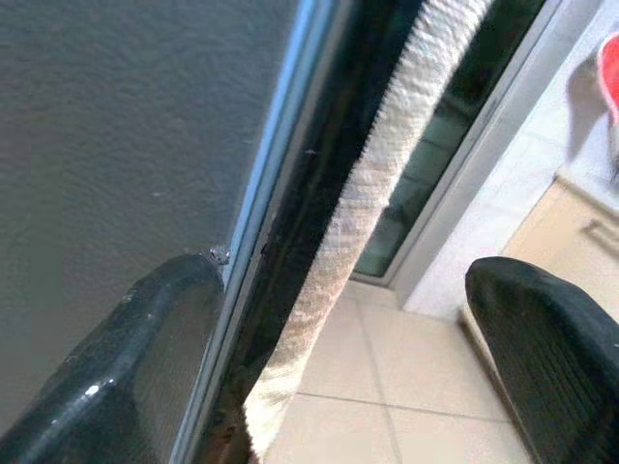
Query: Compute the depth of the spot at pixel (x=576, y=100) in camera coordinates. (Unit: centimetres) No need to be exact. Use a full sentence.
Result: From where the picture was taken, the spot at pixel (x=576, y=100) is about 107 cm away.
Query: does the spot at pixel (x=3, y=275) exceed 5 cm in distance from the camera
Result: Yes.
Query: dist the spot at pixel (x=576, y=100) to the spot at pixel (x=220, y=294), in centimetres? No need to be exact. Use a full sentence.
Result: A string stretched from the spot at pixel (x=576, y=100) to the spot at pixel (x=220, y=294) would measure 129 cm.
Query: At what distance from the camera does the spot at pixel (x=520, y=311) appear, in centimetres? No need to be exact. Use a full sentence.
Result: The estimated depth of the spot at pixel (x=520, y=311) from the camera is 8 cm.
